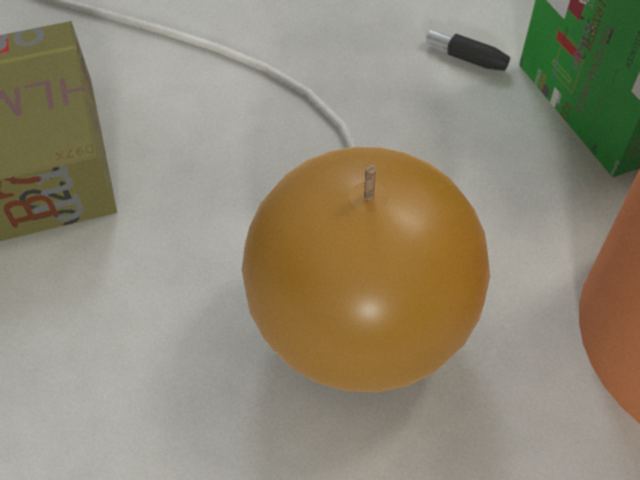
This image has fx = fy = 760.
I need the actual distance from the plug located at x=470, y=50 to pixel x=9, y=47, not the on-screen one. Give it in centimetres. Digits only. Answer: 17.2
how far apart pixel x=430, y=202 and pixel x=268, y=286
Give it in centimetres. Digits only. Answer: 4.5
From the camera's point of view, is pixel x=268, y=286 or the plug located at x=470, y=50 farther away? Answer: plug located at x=470, y=50
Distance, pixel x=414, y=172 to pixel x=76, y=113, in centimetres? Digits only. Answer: 12.1
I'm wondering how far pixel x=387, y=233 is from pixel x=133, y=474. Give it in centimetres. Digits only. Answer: 9.8
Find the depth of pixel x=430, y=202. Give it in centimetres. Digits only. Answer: 18.8
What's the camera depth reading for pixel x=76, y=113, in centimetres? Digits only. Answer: 25.1
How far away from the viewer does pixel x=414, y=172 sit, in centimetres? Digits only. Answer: 19.4
